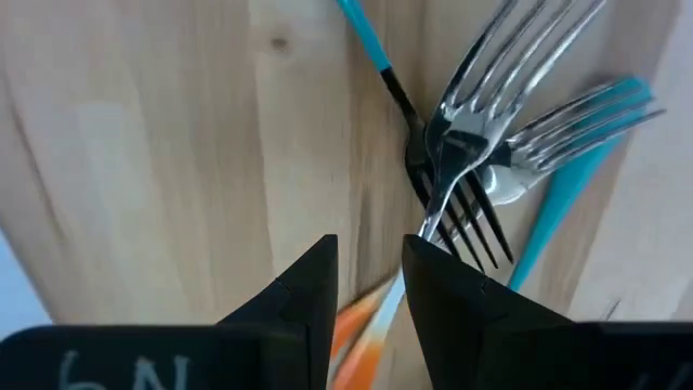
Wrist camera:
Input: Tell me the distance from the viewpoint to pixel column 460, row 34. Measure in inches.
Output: about 4.4 inches
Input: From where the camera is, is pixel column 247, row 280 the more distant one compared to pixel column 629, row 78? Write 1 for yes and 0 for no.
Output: 1
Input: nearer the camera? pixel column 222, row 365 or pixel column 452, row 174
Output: pixel column 222, row 365
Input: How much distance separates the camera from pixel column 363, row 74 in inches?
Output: about 4.7 inches
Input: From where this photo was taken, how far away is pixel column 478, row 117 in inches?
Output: about 4.8 inches
